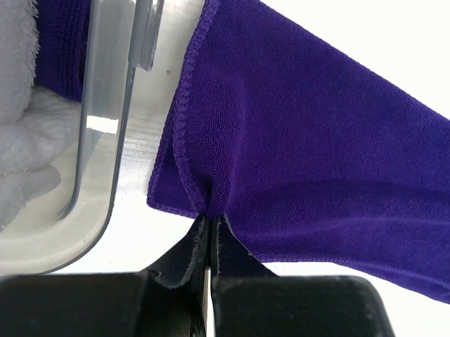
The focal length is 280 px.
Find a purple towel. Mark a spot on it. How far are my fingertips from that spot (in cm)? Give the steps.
Where the fingertips would meet: pixel (214, 216), depth: about 14.8 cm
Purple towel: pixel (324, 163), depth: about 20.0 cm
Forward = object depth - fingertip depth = 20.0 - 14.8 = 5.2 cm
Right of the fingertips: about 7.7 cm
Down from the fingertips: about -3.0 cm
Straight-line distance = sqrt(forward^2 + right^2 + down^2) = sqrt(5.2^2 + 7.7^2 + (-3.0)^2) = 9.8 cm
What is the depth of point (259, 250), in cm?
21.5
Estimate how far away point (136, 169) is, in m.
0.19
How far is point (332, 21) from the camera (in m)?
0.16
